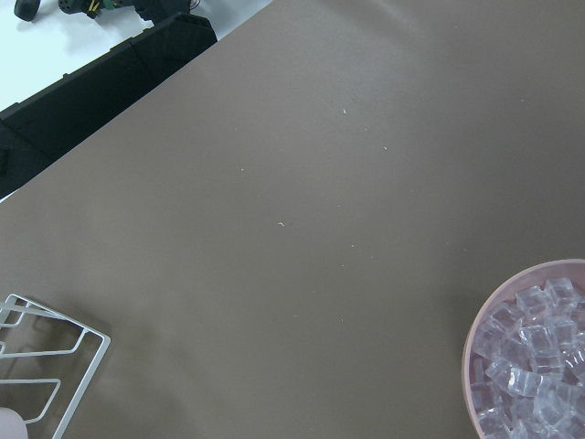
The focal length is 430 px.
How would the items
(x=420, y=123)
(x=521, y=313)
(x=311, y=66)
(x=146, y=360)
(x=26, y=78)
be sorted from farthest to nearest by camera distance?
(x=26, y=78)
(x=311, y=66)
(x=420, y=123)
(x=146, y=360)
(x=521, y=313)

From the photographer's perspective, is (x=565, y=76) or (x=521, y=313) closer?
(x=521, y=313)

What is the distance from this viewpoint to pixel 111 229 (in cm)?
50.7

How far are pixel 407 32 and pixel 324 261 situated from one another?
327 mm

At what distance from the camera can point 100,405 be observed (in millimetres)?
442

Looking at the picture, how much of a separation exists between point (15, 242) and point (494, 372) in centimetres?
54.4

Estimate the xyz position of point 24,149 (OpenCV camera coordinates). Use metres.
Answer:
(-0.357, -0.096, 0.563)

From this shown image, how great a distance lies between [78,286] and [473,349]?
0.425 m

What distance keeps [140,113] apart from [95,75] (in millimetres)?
70

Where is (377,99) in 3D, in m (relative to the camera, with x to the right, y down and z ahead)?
(0.106, -0.153, 0.530)

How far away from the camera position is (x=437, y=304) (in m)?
0.443

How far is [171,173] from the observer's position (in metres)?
0.524

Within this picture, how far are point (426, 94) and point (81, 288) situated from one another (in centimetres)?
47.0

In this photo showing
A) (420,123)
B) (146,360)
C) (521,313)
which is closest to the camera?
(521,313)

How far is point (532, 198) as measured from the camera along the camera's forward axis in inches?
18.49

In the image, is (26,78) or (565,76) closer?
(565,76)

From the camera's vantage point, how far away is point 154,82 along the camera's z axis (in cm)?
59.6

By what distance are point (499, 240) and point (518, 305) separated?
0.093 meters

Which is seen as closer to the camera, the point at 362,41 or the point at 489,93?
the point at 489,93

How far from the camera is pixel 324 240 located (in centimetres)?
47.7

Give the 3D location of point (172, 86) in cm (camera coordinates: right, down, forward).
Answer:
(-16.1, -18.1, 56.7)

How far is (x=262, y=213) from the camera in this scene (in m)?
0.495

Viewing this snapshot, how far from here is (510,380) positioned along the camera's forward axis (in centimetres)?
36.3
